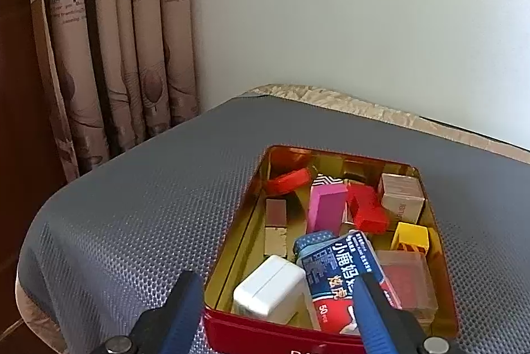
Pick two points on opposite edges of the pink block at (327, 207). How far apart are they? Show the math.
Physical size ~ 3.4 cm
Edge pixels: (309, 206), (344, 209)
Size in pixels = sqrt((344 - 309)**2 + (209 - 206)**2) = 35 px
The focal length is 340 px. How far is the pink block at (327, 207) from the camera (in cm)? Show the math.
Distance = focal length * physical size / size in pixels = 340 * 3.4 / 35 = 33.0 cm
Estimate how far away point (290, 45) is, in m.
0.781
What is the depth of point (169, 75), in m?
0.888
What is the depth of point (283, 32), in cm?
77.3
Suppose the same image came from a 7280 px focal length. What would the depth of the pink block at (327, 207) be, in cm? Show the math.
Distance = focal length * physical size / size in pixels = 7280 * 3.4 / 35 = 707.2 cm
